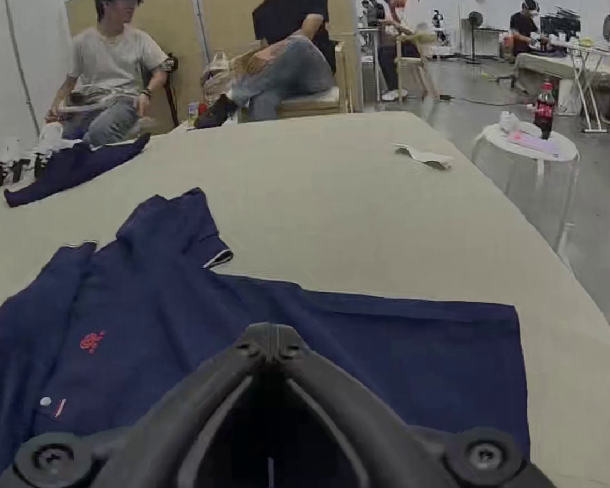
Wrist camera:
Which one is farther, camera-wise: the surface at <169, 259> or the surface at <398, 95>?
Of the pair the surface at <169, 259> and the surface at <398, 95>, the one farther out is the surface at <398, 95>.
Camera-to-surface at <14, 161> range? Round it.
Measured from the camera, the surface at <14, 161> is 89 centimetres away.
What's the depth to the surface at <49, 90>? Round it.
The surface at <49, 90> sits 140 centimetres from the camera.
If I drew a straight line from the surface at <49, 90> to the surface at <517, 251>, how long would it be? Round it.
The surface at <517, 251> lies at a distance from the surface at <49, 90> of about 243 centimetres.
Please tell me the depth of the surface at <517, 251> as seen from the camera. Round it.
The z-distance from the camera to the surface at <517, 251> is 39 centimetres.
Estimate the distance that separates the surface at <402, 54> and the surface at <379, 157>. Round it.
The real-world distance between the surface at <402, 54> and the surface at <379, 157> is approximately 270 centimetres.
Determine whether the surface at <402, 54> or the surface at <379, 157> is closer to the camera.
Looking at the surface at <402, 54> and the surface at <379, 157>, the camera sits closer to the surface at <379, 157>.
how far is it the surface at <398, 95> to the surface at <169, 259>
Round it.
The surface at <398, 95> and the surface at <169, 259> are 314 centimetres apart.
